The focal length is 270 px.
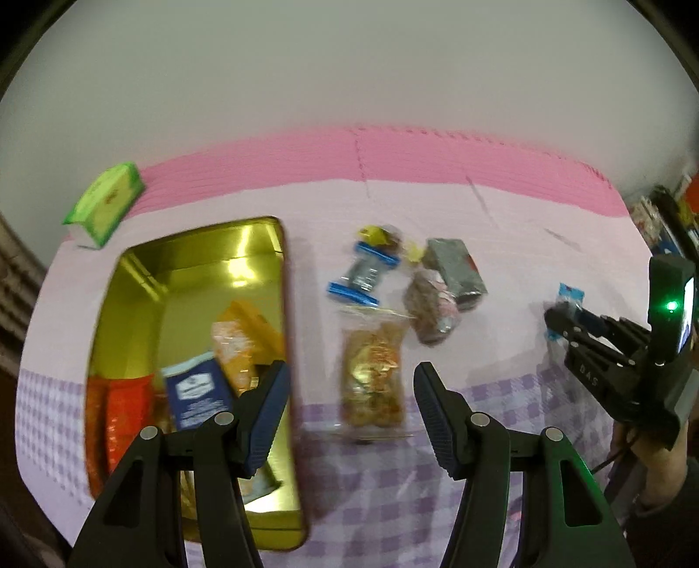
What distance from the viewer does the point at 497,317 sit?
0.215 metres

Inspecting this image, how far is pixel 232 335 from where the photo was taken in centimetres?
16.6

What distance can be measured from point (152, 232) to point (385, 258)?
29.0cm

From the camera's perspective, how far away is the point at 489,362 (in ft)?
0.638

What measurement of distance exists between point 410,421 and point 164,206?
15.31 inches

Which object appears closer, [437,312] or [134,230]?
[437,312]

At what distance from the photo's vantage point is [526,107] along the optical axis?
1.031 ft

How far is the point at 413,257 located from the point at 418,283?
0.156 ft

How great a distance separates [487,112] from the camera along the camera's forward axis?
0.338 metres

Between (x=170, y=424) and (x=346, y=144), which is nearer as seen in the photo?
(x=170, y=424)

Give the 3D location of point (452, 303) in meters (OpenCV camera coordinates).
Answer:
(0.075, 0.006, 0.188)

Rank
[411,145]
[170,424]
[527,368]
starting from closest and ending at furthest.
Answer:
[170,424] < [527,368] < [411,145]

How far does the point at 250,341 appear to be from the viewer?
0.167 meters

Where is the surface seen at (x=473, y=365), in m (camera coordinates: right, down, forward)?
(0.098, 0.055, 0.194)

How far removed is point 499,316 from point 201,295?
0.273 m

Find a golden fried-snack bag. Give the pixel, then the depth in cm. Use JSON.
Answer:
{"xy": [374, 379], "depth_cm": 17.0}

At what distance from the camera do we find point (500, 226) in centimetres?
27.4

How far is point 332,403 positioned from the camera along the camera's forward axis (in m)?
0.180
